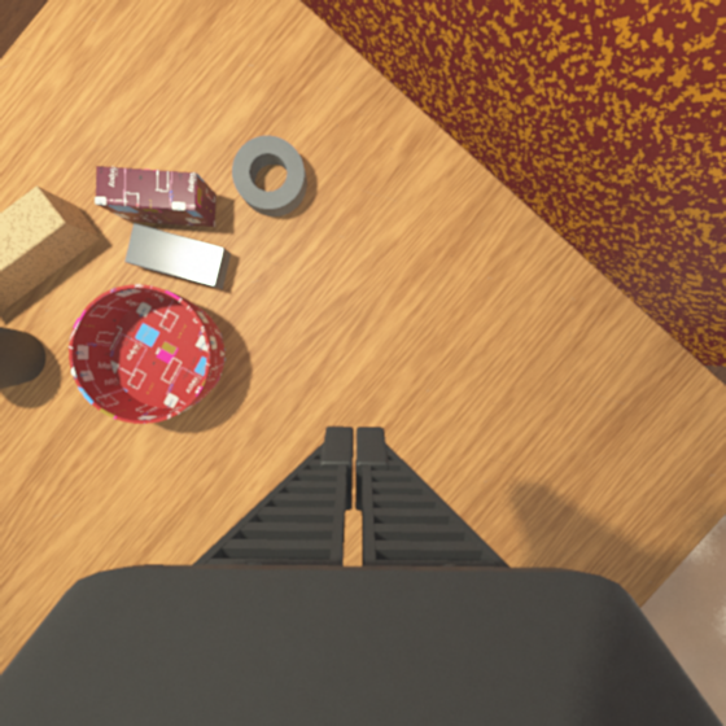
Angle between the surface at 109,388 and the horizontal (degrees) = 84
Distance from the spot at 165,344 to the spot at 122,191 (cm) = 12.5
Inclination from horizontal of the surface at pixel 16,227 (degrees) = 0
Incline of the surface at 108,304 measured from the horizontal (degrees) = 87
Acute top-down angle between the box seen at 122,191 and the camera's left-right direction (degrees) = 4
